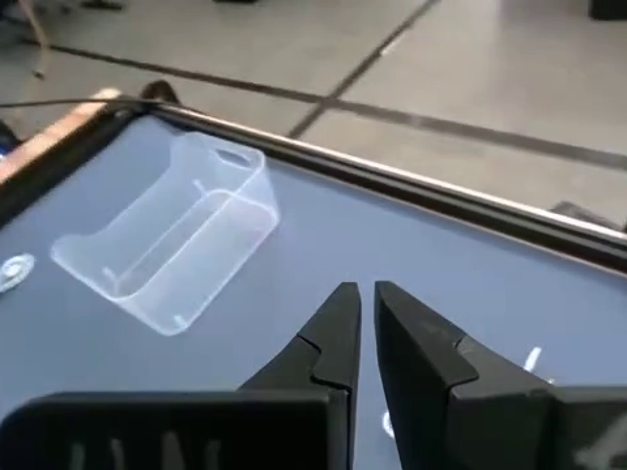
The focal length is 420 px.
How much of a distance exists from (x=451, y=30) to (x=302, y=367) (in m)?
2.604

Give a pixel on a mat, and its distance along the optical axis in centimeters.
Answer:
[311, 248], 42.8 centimeters

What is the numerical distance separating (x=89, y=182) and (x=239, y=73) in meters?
2.106

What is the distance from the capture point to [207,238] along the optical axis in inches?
15.54

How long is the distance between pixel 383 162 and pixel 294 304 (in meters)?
1.448

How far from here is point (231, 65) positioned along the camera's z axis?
8.551ft

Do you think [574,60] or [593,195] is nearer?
[593,195]

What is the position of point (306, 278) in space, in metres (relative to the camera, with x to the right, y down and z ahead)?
(-0.006, 0.041, 0.405)

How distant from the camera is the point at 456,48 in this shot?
214.7 cm

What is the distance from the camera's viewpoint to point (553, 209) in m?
1.407

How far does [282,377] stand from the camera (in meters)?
0.061

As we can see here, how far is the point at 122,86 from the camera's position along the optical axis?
280.6 centimetres

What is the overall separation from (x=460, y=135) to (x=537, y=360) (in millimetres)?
1595

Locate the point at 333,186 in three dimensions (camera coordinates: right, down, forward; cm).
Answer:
(2.3, -5.6, 48.2)

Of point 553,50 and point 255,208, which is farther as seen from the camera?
point 553,50

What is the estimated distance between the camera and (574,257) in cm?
34.4

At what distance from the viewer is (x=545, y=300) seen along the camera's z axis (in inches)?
12.86
